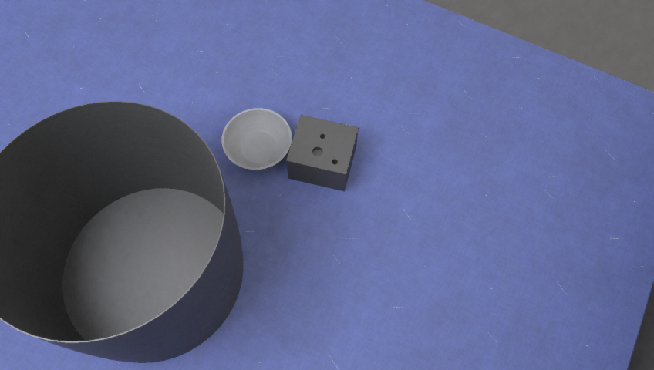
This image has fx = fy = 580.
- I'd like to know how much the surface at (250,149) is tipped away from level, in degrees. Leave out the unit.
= 0
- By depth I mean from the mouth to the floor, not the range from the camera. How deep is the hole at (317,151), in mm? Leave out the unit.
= 8
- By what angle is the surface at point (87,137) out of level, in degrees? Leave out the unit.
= 89
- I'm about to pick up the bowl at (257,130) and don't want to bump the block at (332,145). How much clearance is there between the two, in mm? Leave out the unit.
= 5
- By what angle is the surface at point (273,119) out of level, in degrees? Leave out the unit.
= 62
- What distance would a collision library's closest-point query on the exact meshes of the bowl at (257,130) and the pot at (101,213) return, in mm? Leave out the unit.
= 55
